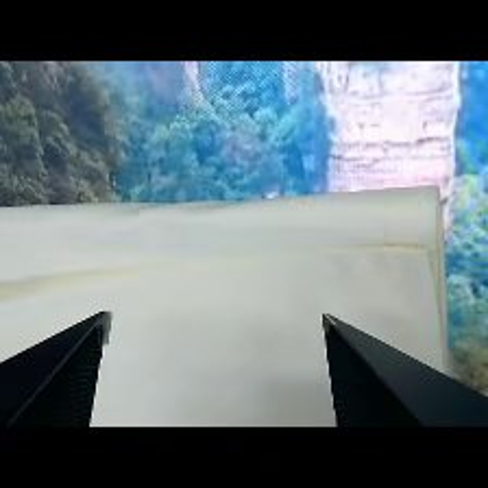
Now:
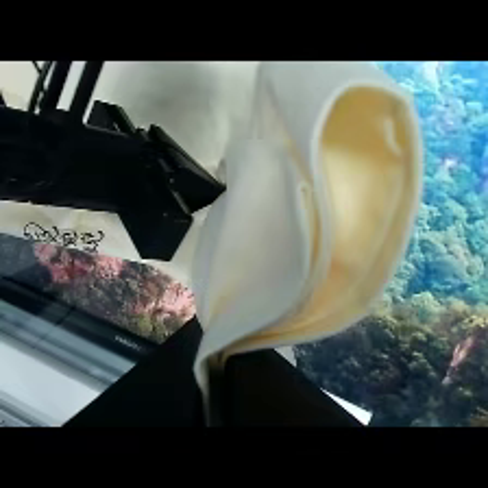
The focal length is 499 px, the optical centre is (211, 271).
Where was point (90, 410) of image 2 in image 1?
on the gripper
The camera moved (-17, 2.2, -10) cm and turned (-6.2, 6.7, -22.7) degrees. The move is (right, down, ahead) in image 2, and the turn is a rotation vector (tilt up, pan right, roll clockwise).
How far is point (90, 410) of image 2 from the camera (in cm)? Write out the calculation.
Same point in image 1: it moves with the camera, so can't triangulate
Estimated depth: about 14.6 cm
